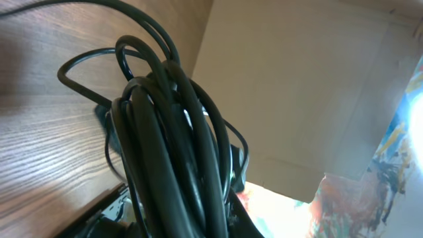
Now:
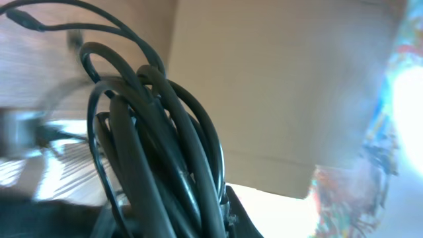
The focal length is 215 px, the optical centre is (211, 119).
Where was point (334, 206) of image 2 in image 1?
[335, 216]
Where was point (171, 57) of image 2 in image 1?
[200, 55]
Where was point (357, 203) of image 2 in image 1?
[359, 217]
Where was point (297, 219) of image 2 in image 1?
[297, 224]
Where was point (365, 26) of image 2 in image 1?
[389, 45]
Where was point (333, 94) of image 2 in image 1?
[349, 108]
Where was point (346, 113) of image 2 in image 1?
[360, 127]
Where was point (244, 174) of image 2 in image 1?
[255, 172]
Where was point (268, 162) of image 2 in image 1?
[279, 164]
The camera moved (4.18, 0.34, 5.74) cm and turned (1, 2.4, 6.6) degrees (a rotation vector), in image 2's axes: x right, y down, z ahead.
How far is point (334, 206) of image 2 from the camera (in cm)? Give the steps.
Same point in image 1: (335, 216)
Lens distortion: small
Without the rotation = (335, 216) rotated by (-1, -2.4, -6.6) degrees = (334, 204)
Shift in y = 204 - 206 = -2 px, too small to triangulate
Depth by eye ≈ 229.7 cm
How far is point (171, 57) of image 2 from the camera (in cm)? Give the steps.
Same point in image 1: (200, 55)
Lens distortion: small
Without the rotation = (200, 55) rotated by (-1, -2.4, -6.6) degrees = (184, 61)
Shift in x = 184 - 171 = 13 px
Pixels from centre = 184 - 211 = -27 px
Depth = (focal length × move right - pixels from centre × move ahead) / shift = (215 × 4.18 - (-27) × 5.74) / 13 = (898.7 - (-154.98)) / 13 = 1053.68 / 13 = 81.1 cm
